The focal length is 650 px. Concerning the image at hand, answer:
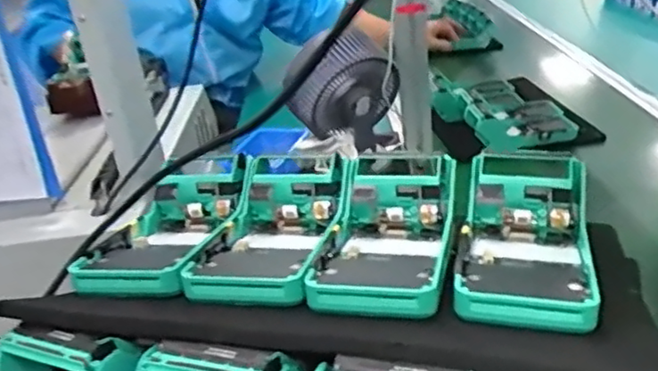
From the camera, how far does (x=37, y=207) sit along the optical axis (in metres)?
0.772

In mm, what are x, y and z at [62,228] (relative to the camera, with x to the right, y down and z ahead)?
(-313, 51, 760)

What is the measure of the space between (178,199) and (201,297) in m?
0.151

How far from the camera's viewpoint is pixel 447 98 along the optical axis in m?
1.134

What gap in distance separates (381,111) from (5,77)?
48.5cm

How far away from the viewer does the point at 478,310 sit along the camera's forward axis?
337mm

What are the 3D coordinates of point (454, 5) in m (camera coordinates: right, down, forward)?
(0.356, -0.510, 1.837)

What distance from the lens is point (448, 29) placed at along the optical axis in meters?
1.619

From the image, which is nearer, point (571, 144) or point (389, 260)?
point (389, 260)

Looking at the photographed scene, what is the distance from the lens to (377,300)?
34.4 centimetres

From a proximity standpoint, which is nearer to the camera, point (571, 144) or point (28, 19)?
point (571, 144)

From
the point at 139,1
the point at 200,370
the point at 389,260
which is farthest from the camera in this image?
the point at 139,1

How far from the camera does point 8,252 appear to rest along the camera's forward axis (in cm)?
73.3

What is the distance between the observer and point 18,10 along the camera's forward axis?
1.302 meters

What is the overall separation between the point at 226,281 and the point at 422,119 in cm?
70.3

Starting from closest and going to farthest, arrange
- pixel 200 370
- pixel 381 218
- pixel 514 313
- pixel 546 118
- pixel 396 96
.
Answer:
pixel 200 370 < pixel 514 313 < pixel 381 218 < pixel 396 96 < pixel 546 118

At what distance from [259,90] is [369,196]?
1.038 metres

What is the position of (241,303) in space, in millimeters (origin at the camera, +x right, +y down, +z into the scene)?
(-50, 67, 368)

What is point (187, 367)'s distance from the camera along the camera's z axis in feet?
0.996

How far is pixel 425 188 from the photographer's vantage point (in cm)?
45.4

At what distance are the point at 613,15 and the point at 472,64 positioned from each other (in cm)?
71.0

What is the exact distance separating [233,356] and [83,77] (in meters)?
0.814

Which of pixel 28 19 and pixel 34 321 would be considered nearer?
pixel 34 321
